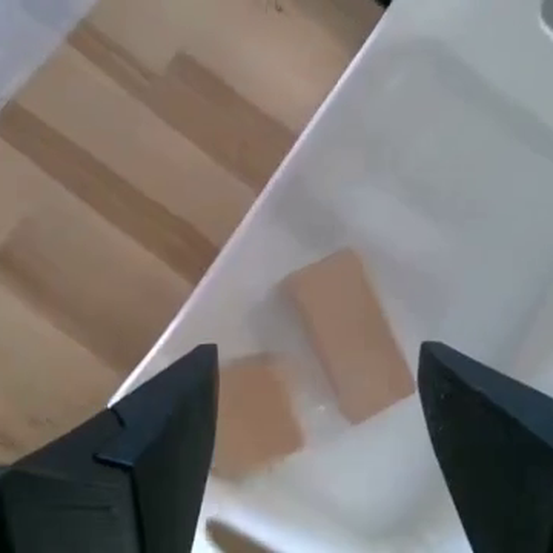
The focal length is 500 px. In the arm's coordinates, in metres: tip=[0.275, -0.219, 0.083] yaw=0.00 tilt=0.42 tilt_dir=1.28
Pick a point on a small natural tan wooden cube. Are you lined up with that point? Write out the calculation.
Small natural tan wooden cube: pixel (331, 289)
Spot straight below the gripper: (273, 334)
Error right in the image ≈ 0.021 m
Error up in the image ≈ 0.018 m
Image right, in the arm's axes = (cos(yaw), sin(yaw)) = (cos(0.00), sin(0.00)) = (1.000, 0.000)
Image up, in the arm's axes = (-sin(yaw), cos(yaw)) = (0.000, 1.000)
Move = error right × image right + error up × image up = 0.021 × (1.000, 0.000) + 0.018 × (0.000, 1.000) = (0.021, 0.018) m
Goal = tip + move = (0.275, -0.219) + (0.021, 0.018) = (0.296, -0.201) m
Distance to move = √(0.021² + 0.018²) = 0.028 m
Lined up (within 0.02 m)? 0.028 ≥ 0.02, so no
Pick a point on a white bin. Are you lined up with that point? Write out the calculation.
White bin: pixel (541, 206)
Spot straight below the gripper: (273, 334)
Error right in the image ≈ 0.118 m
Error up in the image ≈ 0.054 m
Image right, in the arm's axes = (cos(yaw), sin(yaw)) = (cos(0.00), sin(0.00)) = (1.000, 0.000)
Image up, in the arm's axes = (-sin(yaw), cos(yaw)) = (0.000, 1.000)
Move = error right × image right + error up × image up = 0.118 × (1.000, 0.000) + 0.054 × (0.000, 1.000) = (0.118, 0.054) m
Goal = tip + move = (0.275, -0.219) + (0.118, 0.054) = (0.393, -0.165) m
Distance to move = √(0.118² + 0.054²) = 0.130 m
Lined up (within 0.02 m)? 0.130 ≥ 0.02, so no
